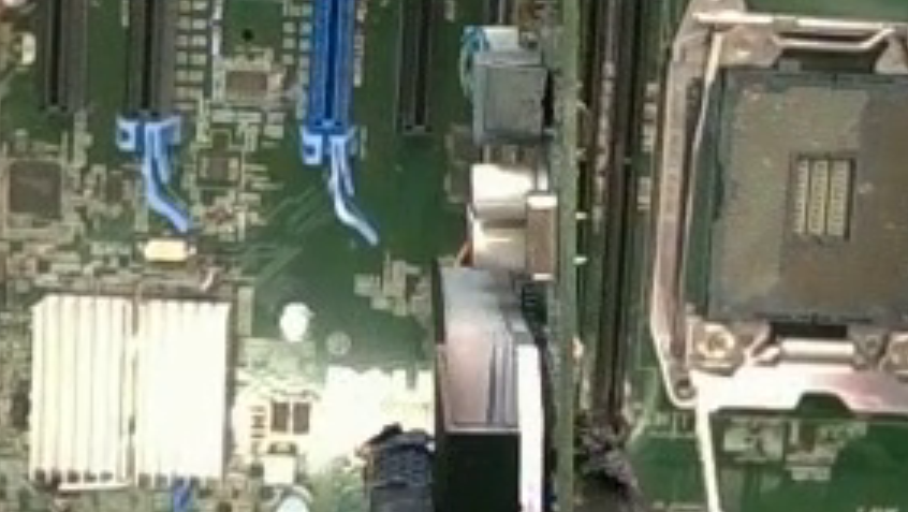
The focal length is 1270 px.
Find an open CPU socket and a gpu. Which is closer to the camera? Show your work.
Open CPU socket: pixel (819, 188), depth ≈ 29.7 cm
Gpu: pixel (497, 433), depth ≈ 12.8 cm
Compare the depths: 12.8 < 29.7
Closer to the camera: gpu
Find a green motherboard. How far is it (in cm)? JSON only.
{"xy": [207, 107], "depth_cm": 29.3}
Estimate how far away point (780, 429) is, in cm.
30.2
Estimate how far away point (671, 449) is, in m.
0.300
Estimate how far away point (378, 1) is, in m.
0.291
